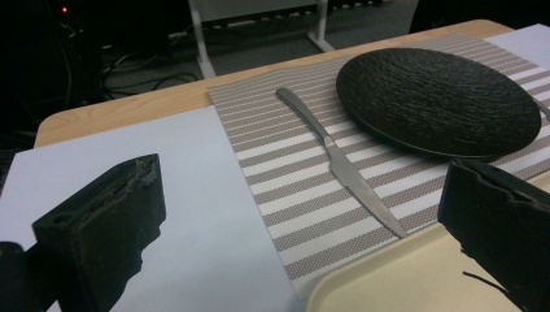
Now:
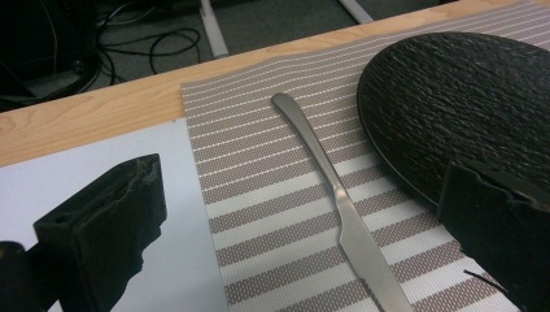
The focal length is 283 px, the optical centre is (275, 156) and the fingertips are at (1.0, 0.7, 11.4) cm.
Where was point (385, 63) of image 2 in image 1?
[355, 66]
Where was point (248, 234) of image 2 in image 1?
[266, 167]
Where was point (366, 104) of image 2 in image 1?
[343, 90]
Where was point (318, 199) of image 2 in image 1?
[314, 147]
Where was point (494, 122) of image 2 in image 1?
[431, 100]
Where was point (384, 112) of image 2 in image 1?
[356, 94]
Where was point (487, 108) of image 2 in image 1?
[426, 92]
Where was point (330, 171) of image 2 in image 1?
[321, 130]
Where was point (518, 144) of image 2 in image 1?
[446, 111]
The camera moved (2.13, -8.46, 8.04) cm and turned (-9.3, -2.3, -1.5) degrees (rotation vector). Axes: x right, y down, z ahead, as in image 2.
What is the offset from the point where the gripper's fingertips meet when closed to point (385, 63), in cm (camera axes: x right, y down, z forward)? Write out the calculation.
In image 1: (355, 66)
Lens distortion: small
Corrected for the turn = (355, 66) rotated by (9.3, 2.3, 1.5) degrees = (377, 13)
Shift in y = 13 - 63 = -50 px
Pixels from centre = 13 - 156 = -143 px
Depth = (focal length · move down - pixels from centre · move ahead) / shift = (283 · (-8.46) - (-143) · 8.04) / (-50) = (-2394.18 - (-1149.72)) / (-50) = -1244.46 / (-50) = 24.9 cm
Right of the camera ≈ 9.8 cm
Down from the camera ≈ -8.2 cm
From the fingertips = (right, down, depth) - fingertips = (9.8, -8.2, 24.9) - (1.0, 0.7, 11.4) = (8.8, -8.9, 13.5) cm
Would the fingertips close on that exact spot? no
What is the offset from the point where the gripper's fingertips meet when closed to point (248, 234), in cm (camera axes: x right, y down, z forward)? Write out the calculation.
In image 1: (266, 167)
Lens distortion: small
Corrected for the turn = (266, 167) rotated by (9.3, 2.3, 1.5) degrees = (278, 121)
Shift in y = 121 - 234 = -113 px
Pixels from centre = 121 - 156 = -35 px
Depth = (focal length · move down - pixels from centre · move ahead) / shift = (283 · (-8.46) - (-35) · 8.04) / (-113) = (-2394.18 - (-281.4)) / (-113) = -2112.78 / (-113) = 18.7 cm
Right of the camera = (x - centre x) · depth / focal length = (248 - 275) · 18.7 / 283 = -1.8 cm
Down from the camera = (y - centre y) · depth / focal length = (234 - 156) · 18.7 / 283 = 5.2 cm
From the fingertips = (right, down, depth) - fingertips = (-1.8, 5.2, 18.7) - (1.0, 0.7, 11.4) = (-2.8, 4.5, 7.3) cm
Would the fingertips close on that exact spot? no
